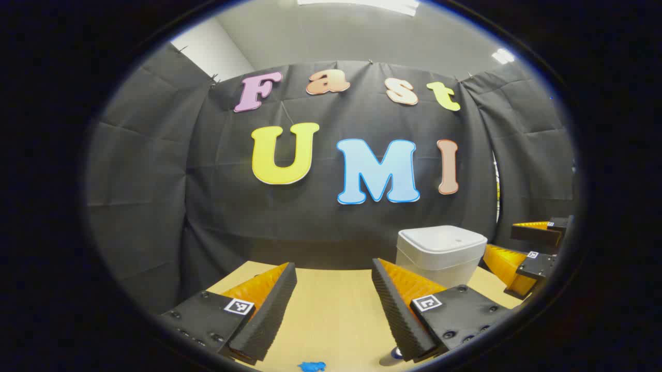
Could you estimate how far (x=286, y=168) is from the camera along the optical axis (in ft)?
1.599

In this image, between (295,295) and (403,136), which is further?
(403,136)

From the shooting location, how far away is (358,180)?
464 millimetres

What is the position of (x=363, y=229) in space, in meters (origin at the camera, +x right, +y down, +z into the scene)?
(0.098, 0.138, 0.481)

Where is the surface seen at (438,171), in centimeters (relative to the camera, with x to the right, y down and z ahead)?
(35.2, -6.8, 45.6)

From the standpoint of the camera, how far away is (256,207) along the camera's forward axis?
501 millimetres

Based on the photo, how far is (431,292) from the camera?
65mm

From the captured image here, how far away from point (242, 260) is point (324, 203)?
423 millimetres

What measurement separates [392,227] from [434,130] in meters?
0.402

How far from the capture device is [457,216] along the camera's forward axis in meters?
0.446

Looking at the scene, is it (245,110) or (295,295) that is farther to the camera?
(245,110)

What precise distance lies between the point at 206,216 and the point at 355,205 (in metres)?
0.592

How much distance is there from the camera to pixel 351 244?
48.9 centimetres

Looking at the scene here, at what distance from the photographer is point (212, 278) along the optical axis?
0.521 m

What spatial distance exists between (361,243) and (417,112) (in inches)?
21.24

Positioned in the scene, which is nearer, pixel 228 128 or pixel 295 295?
pixel 295 295

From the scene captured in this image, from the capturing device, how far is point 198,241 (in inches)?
21.04

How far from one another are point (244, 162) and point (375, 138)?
1.445 ft

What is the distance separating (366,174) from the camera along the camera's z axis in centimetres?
46.3

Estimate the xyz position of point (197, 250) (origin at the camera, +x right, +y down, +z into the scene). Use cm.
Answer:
(-62.0, 32.1, 53.1)

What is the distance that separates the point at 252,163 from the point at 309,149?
0.647ft
